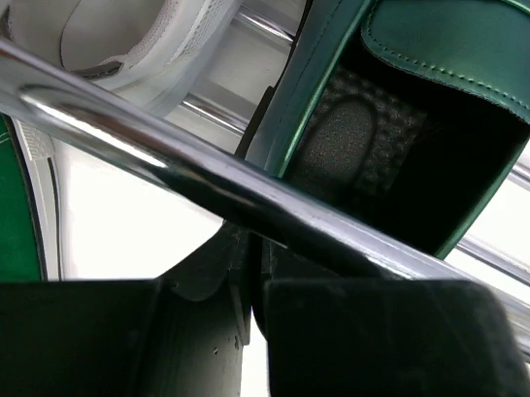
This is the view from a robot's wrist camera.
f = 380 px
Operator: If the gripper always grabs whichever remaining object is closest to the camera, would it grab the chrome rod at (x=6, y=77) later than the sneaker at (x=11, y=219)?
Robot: No.
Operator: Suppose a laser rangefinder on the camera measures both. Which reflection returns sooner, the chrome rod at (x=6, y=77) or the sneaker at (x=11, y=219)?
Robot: The chrome rod.
